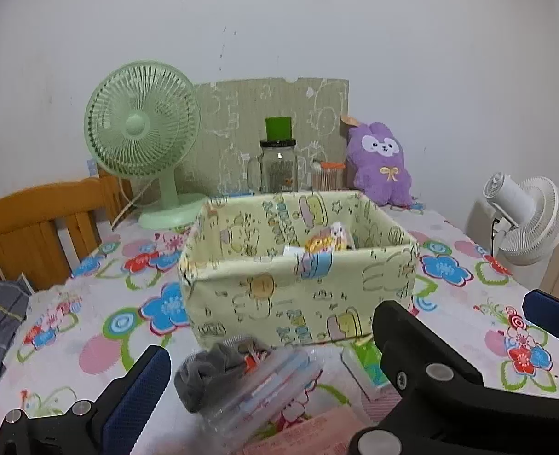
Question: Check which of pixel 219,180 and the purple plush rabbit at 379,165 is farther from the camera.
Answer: pixel 219,180

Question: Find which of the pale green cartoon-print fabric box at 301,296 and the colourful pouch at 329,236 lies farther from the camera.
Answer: the colourful pouch

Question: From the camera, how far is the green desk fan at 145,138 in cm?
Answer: 41.6 cm

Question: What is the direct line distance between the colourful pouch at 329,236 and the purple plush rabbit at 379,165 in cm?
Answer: 36.0 cm

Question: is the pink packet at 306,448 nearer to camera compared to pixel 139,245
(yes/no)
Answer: yes

